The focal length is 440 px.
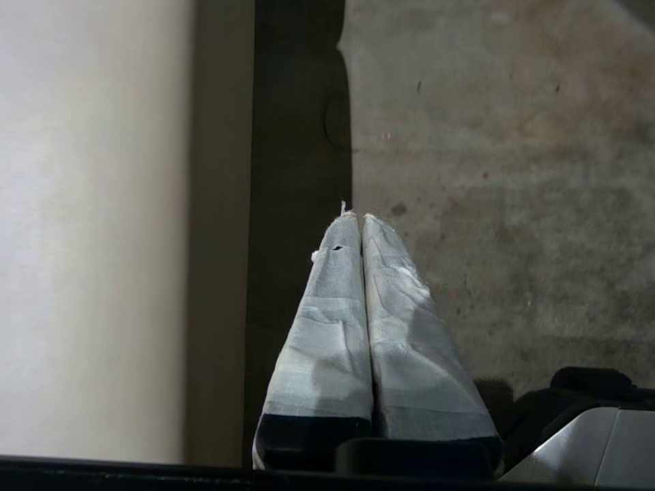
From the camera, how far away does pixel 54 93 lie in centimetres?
22.8

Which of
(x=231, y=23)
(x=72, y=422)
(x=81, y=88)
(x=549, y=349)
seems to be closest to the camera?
(x=72, y=422)

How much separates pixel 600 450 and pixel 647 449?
1.54 inches

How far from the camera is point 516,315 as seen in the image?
25.26 inches

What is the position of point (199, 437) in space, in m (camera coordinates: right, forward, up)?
(-0.073, 0.248, -0.109)

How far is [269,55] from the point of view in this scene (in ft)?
2.26

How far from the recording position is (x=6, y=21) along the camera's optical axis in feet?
0.76

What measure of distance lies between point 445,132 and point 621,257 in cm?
31.1

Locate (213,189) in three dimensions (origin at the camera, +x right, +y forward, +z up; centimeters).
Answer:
(-7.3, 28.4, 3.5)

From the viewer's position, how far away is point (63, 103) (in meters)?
0.23

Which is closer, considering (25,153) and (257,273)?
(25,153)

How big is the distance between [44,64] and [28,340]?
14.3 centimetres

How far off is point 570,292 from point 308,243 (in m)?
0.38

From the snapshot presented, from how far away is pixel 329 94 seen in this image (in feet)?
2.24

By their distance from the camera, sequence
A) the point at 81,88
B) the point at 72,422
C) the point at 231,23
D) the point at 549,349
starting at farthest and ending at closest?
1. the point at 549,349
2. the point at 231,23
3. the point at 81,88
4. the point at 72,422

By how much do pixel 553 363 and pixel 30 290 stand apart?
0.64m

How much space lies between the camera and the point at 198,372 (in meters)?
0.25

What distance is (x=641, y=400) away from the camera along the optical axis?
402 millimetres

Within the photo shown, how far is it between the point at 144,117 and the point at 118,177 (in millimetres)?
35

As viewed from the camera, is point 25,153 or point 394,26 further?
point 394,26

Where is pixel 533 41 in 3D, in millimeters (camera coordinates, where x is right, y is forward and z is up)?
(315, 690, 313)

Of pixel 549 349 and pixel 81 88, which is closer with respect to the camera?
pixel 81 88

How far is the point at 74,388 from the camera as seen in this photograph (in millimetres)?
211
